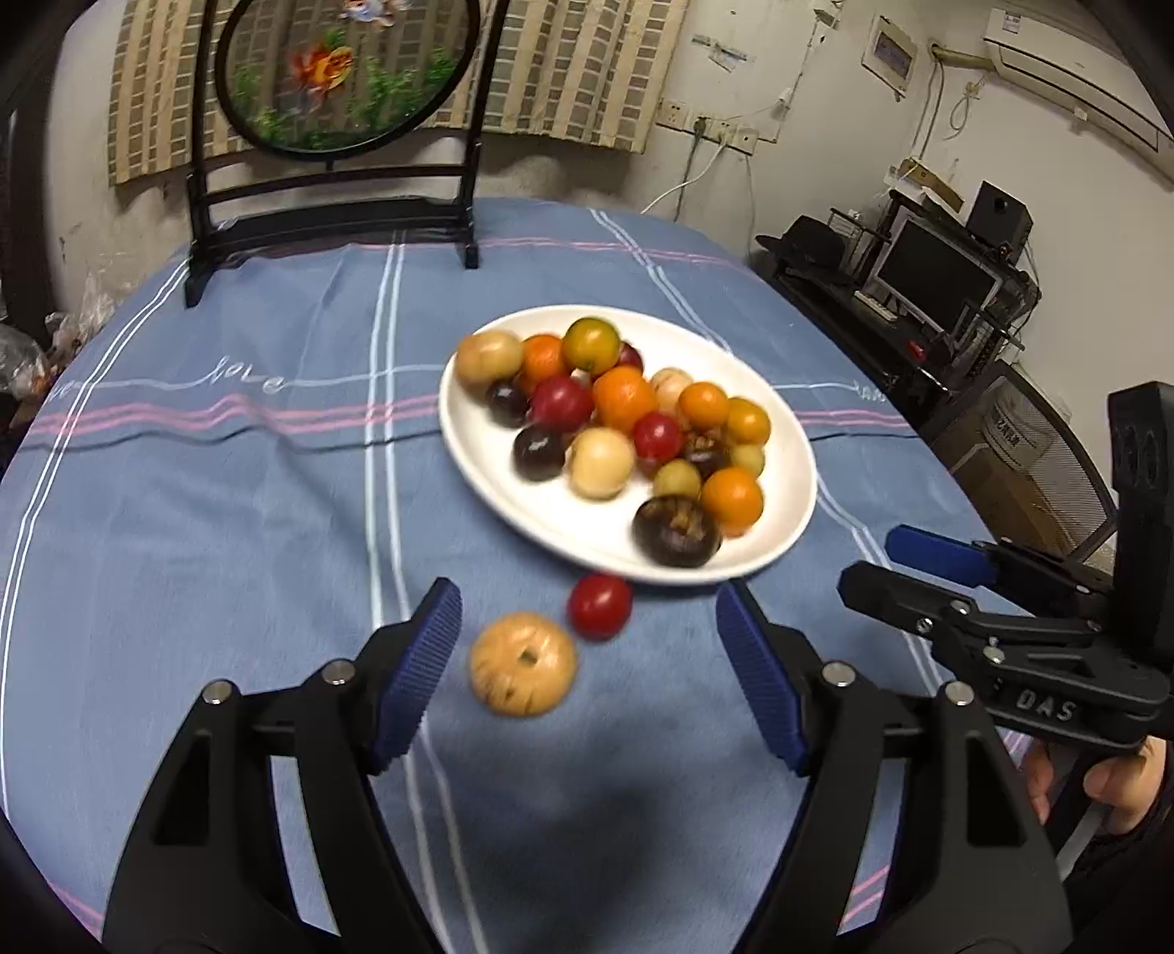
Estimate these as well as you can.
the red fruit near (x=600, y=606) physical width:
1 inch
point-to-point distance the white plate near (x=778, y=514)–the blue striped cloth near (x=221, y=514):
13 inches
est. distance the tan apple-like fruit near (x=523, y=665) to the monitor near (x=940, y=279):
63 inches
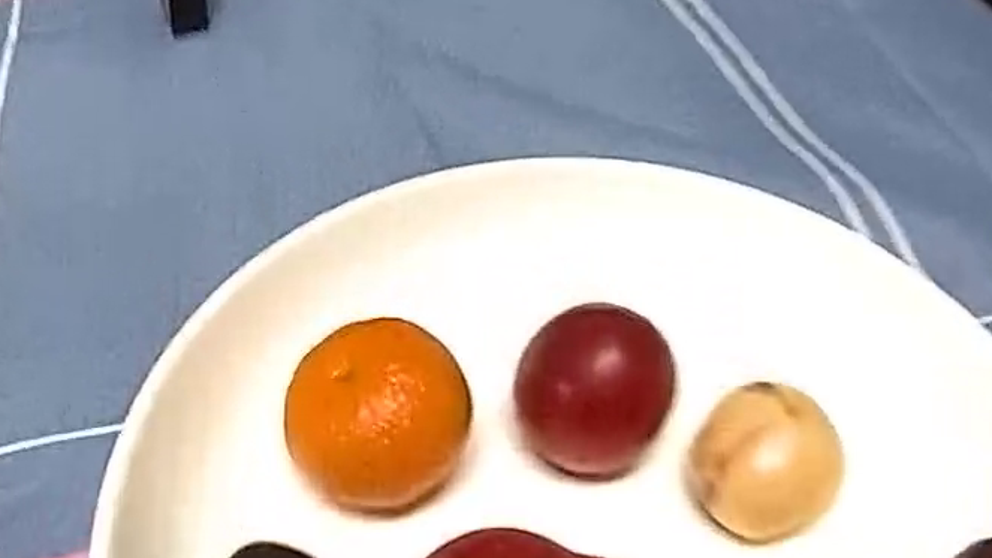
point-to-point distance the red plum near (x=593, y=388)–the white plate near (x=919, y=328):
5 inches
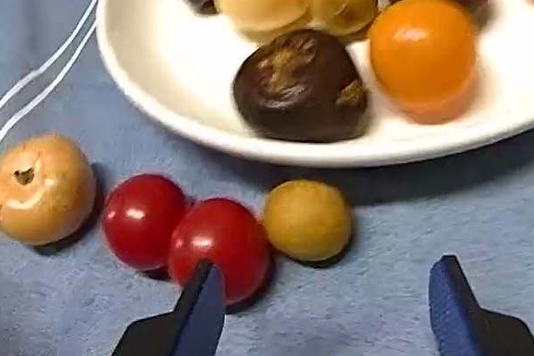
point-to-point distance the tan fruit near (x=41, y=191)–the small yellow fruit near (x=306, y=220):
4 inches
